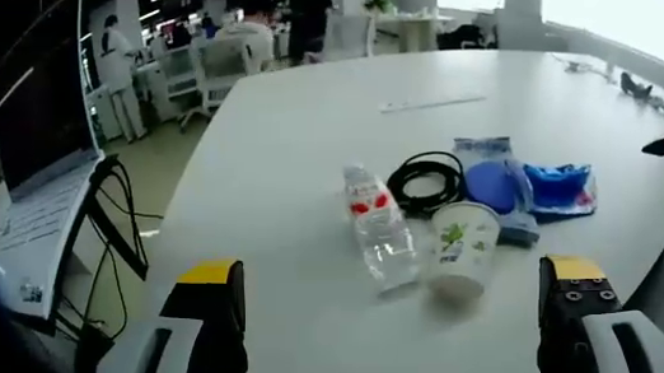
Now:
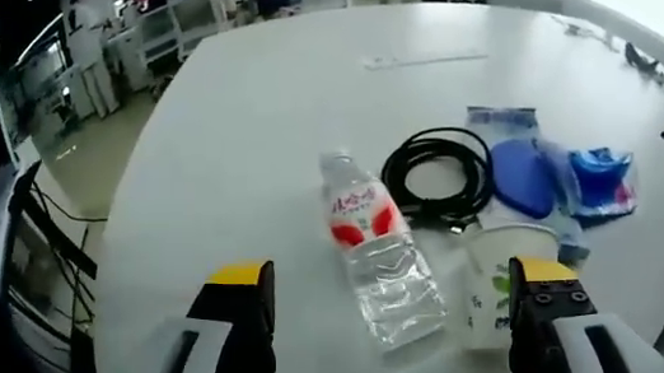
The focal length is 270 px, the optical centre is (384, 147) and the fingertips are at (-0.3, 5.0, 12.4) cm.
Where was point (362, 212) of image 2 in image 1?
[370, 196]
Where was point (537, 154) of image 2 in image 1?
[507, 171]
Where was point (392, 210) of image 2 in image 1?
[388, 197]
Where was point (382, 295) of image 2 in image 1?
[382, 253]
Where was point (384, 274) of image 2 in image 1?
[384, 241]
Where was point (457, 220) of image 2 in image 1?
[434, 211]
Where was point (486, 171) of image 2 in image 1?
[461, 181]
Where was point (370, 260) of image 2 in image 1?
[375, 231]
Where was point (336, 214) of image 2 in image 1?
[353, 197]
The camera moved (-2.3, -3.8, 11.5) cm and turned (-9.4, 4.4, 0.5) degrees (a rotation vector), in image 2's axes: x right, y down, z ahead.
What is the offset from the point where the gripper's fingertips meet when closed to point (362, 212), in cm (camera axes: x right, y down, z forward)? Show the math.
Same point in image 1: (370, 196)
Lens distortion: small
Corrected for the turn = (370, 196) rotated by (9.4, -4.4, -0.5) degrees = (350, 152)
Shift in y = 152 − 212 = -60 px
Pixels from centre = 152 − 147 = 5 px
Depth = (focal length × move down − pixels from centre × move ahead) ÷ shift = (270 × (-3.8) − 5 × 11.5) ÷ (-60) = (-1026 − 57.5) ÷ (-60) = -1083.5 ÷ (-60) = 18.1 cm
Right of the camera = (x − centre x) × depth ÷ focal length = (362 − 384) × 18.1 ÷ 270 = -1.5 cm
Down from the camera = (y − centre y) × depth ÷ focal length = (212 − 147) × 18.1 ÷ 270 = 4.4 cm
Offset = (right, down, depth) − fingertips = (-1.5, 4.4, 18.1) − (-0.3, 5.0, 12.4) = (-1.2, -0.6, 5.7) cm
Would closing now pinch that exact spot? no
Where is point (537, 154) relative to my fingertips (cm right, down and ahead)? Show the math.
Same point in image 1: (507, 171)
Lens distortion: too large to triangulate
Estimated depth ≈ 28.9 cm
Right of the camera ≈ 18.5 cm
Down from the camera ≈ 0.8 cm
Offset = (right, down, depth) − fingertips = (18.5, 0.8, 28.9) − (-0.3, 5.0, 12.4) = (18.8, -4.2, 16.5) cm
Would closing now pinch that exact spot? no
